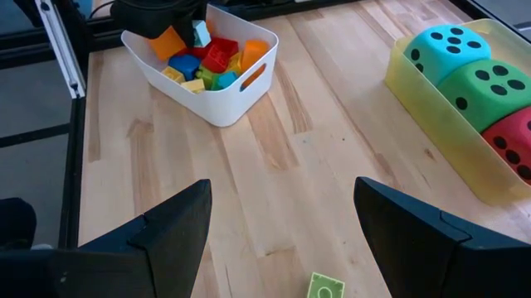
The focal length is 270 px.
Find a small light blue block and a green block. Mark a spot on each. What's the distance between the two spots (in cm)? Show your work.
Small light blue block: at (202, 34), depth ≈ 38.3 cm
Green block: at (321, 282), depth ≈ 25.9 cm
Difference in the image plane ≈ 32.5 cm
Depth difference = 38.3 - 25.9 = 12.4 cm
Total distance = √(difference in the image plane² + depth difference²) = √(32.5² + 12.4²) = 34.8 cm
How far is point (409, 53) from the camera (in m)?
0.393
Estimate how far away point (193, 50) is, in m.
0.411
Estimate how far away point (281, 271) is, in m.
0.283
